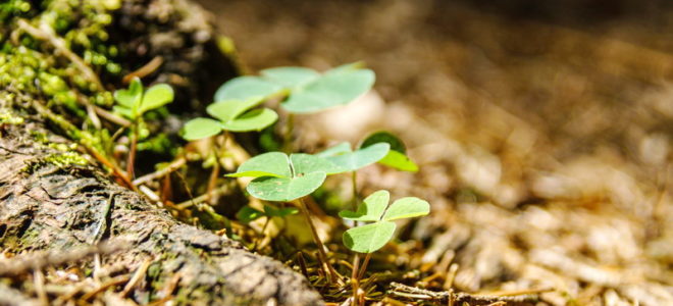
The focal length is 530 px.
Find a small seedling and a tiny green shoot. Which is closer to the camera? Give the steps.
Small seedling: at (289, 184), depth ~ 12.0 cm
Tiny green shoot: at (139, 108), depth ~ 14.3 cm
Comparison: 12.0 < 14.3
Closer to the camera: small seedling
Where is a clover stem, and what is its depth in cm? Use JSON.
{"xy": [317, 241], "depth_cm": 12.7}
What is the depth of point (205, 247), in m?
0.106
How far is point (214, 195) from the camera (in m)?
0.144
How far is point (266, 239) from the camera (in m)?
0.141
